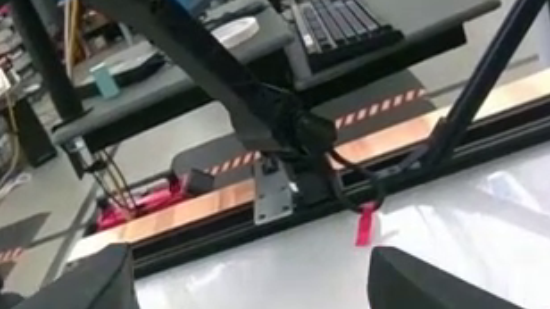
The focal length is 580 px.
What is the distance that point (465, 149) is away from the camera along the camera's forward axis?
27.14 inches

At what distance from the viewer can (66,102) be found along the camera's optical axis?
1008mm

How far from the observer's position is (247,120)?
2.066 feet

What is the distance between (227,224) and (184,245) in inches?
2.44

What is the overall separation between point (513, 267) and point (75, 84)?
82.8 centimetres

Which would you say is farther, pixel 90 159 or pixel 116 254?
pixel 90 159

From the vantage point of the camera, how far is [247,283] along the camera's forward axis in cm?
63.9

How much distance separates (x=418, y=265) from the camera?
0.10m

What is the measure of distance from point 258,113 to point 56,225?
2.90 m

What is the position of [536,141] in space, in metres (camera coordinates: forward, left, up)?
(0.677, -0.285, 0.013)

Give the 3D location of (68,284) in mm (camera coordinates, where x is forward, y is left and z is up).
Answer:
(82, 31, -19)

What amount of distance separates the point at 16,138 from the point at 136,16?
4062 millimetres

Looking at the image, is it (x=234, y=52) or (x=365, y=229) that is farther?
(x=234, y=52)

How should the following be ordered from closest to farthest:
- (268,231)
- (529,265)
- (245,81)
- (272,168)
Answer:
(529,265) < (245,81) < (268,231) < (272,168)

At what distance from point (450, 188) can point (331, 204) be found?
0.13m

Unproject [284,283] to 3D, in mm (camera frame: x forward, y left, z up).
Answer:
(616, -8, -136)

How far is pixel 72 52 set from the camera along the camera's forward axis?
1.08 meters

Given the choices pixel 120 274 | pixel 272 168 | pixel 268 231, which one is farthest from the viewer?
pixel 272 168

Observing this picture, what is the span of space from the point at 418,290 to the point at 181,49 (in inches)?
19.12

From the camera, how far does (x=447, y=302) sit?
0.271 feet

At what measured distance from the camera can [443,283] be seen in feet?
0.30

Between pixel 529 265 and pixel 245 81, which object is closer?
pixel 529 265

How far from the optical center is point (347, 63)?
3.195 feet
